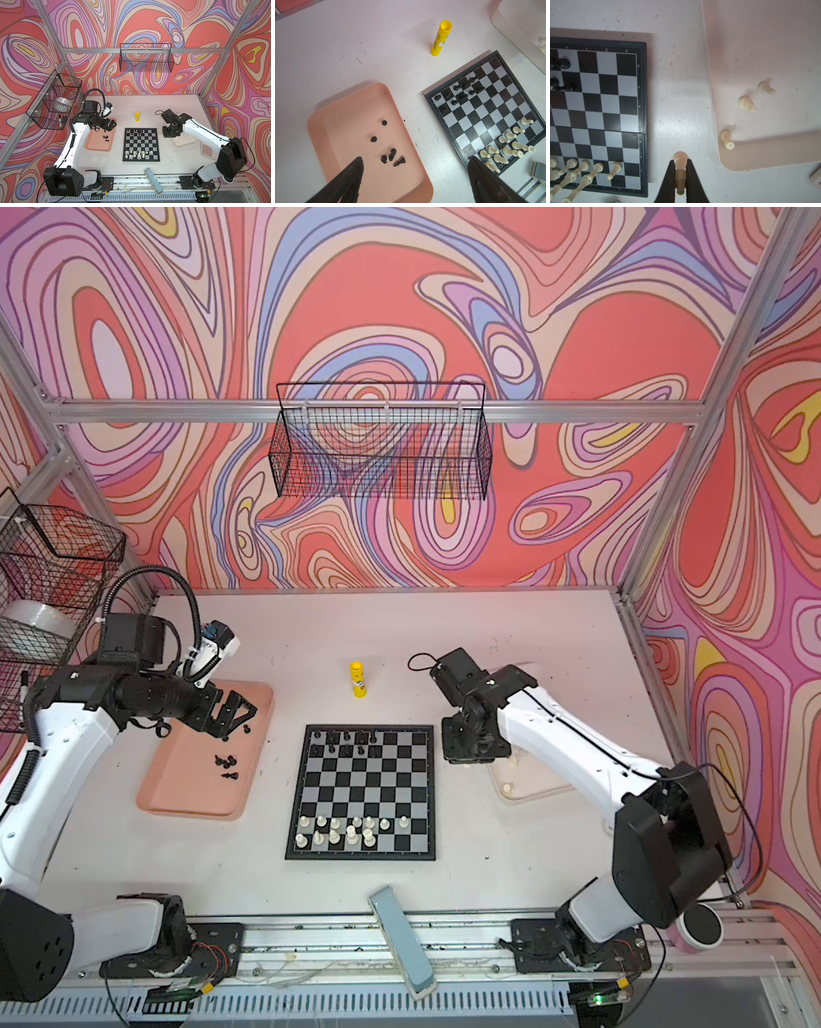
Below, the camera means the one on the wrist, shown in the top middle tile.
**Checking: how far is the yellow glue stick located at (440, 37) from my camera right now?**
Estimated at 26 cm.

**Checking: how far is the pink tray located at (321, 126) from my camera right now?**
Estimated at 28 cm.

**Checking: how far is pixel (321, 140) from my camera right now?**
Estimated at 26 cm.

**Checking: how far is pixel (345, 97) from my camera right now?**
Estimated at 26 cm.

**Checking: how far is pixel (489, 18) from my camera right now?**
Estimated at 35 cm.

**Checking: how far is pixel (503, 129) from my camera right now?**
Estimated at 28 cm.

